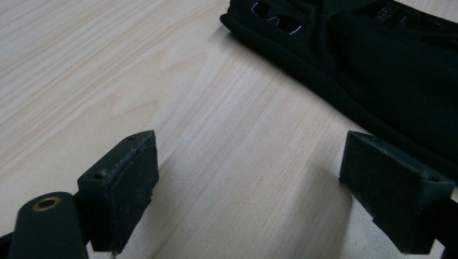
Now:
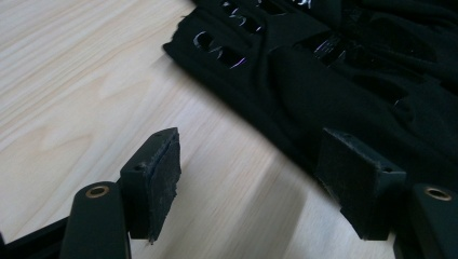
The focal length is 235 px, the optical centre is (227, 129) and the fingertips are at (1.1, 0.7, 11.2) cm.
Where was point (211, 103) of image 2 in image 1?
[269, 71]
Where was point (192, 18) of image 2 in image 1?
out of view
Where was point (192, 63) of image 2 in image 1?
[249, 33]
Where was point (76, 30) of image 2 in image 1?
[134, 12]
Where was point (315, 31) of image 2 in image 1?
[371, 1]
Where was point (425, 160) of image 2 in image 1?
out of view
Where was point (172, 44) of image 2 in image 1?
[229, 15]
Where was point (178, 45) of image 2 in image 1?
[235, 16]
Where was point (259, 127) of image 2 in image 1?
[320, 93]
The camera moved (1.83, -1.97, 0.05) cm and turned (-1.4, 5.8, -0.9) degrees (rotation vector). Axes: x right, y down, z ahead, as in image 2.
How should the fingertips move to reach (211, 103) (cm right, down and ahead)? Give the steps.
Match in image 1: (269, 71)
Lens distortion: small
With the camera's turn undone = (269, 71) rotated by (1.4, -5.8, 0.9) degrees = (246, 66)
Shift in y = 66 - 103 = -37 px
Pixels from centre = 66 - 129 = -63 px
Depth = (focal length * move down - pixels from centre * move ahead) / shift = (235 * (-1.97) - (-63) * 0.05) / (-37) = (-462.95 - (-3.15)) / (-37) = -459.8 / (-37) = 12.4 cm
Right of the camera = (x - centre x) * depth / focal length = (211 - 227) * 12.4 / 235 = -0.8 cm
Down from the camera = (y - centre y) * depth / focal length = (103 - 129) * 12.4 / 235 = -1.4 cm
From the fingertips = (right, down, depth) - fingertips = (-0.8, -1.4, 12.4) - (1.1, 0.7, 11.2) = (-1.9, -2.1, 1.2) cm
Is that point where the fingertips would close? no
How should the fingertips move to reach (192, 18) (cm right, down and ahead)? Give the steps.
Match in image 1: out of view, so can't triangulate
Estimated depth: about 14.9 cm
Right of the camera = (x - centre x) * depth / focal length = (192 - 227) * 14.9 / 235 = -2.2 cm
Down from the camera = (y - centre y) * depth / focal length = (18 - 129) * 14.9 / 235 = -7.0 cm
From the fingertips = (right, down, depth) - fingertips = (-2.2, -7.0, 14.9) - (1.1, 0.7, 11.2) = (-3.3, -7.7, 3.7) cm
Is that point where the fingertips would close? no
